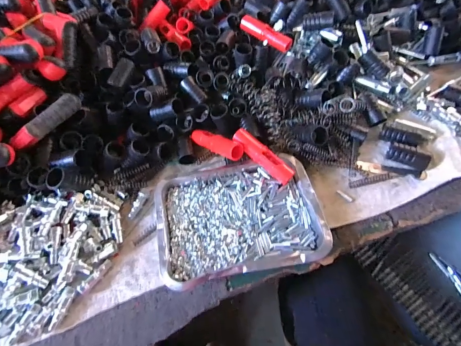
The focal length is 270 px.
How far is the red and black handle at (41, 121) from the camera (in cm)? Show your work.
Edge pixels: (13, 147), (78, 97)
Real size ~ 14.4 cm
Apparent size = sqrt((78 - 13)**2 + (147 - 97)**2) = 82 px
Distance from the camera = focal length * real size / apparent size = 270 * 14.4 / 82 = 47.4 cm
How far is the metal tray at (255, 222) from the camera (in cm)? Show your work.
Edge pixels: (157, 237), (320, 203)
Real size ~ 27.1 cm
Apparent size = sqrt((320 - 157)**2 + (237 - 203)**2) = 167 px
Distance from the camera = focal length * real size / apparent size = 270 * 27.1 / 167 = 43.8 cm
